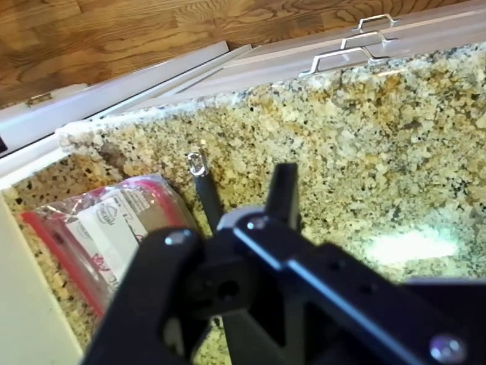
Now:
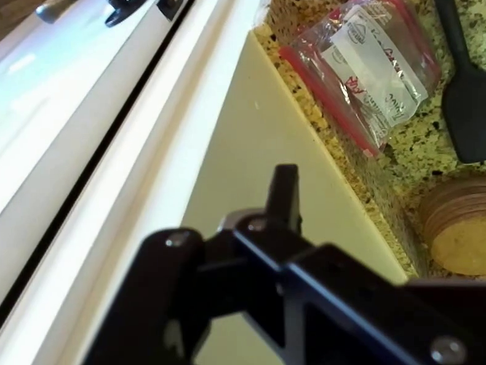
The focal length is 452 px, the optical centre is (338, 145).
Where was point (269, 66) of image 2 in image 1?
[12, 225]
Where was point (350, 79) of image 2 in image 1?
[96, 255]
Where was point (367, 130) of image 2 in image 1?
hidden
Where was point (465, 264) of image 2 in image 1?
out of view
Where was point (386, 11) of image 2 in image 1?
[145, 200]
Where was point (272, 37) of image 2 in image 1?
[18, 200]
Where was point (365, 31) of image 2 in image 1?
[115, 214]
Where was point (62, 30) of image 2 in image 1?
out of view
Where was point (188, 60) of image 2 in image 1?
out of view
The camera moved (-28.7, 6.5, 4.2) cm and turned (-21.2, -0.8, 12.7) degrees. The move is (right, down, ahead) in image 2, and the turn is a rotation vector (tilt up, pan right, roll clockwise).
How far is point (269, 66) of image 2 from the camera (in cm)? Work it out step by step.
Match in image 1: (12, 225)
Lens distortion: small
With the camera's turn undone = (12, 225) rotated by (21.2, 0.8, -12.7) degrees = (36, 125)
Parallax in x = 36 - 269 = -233 px
Pixels from centre = 36 - 338 = -302 px
Depth = (focal length * move right - pixels from centre * move ahead) / parallax = (452 * (-28.7) - (-302) * 4.2) / (-233) = (-12972.4 - (-1268.4)) / (-233) = -11704 / (-233) = 50.2 cm
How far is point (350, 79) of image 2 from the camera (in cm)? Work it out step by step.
Match in image 1: (96, 255)
Lens distortion: small
With the camera's turn undone = (96, 255) rotated by (21.2, 0.8, -12.7) degrees = (124, 134)
Parallax in x = 124 - 350 = -226 px
Pixels from centre = 124 - 338 = -214 px
Depth = (focal length * move right - pixels from centre * move ahead) / parallax = (452 * (-28.7) - (-214) * 4.2) / (-226) = (-12972.4 - (-898.8)) / (-226) = -12073.6 / (-226) = 53.4 cm
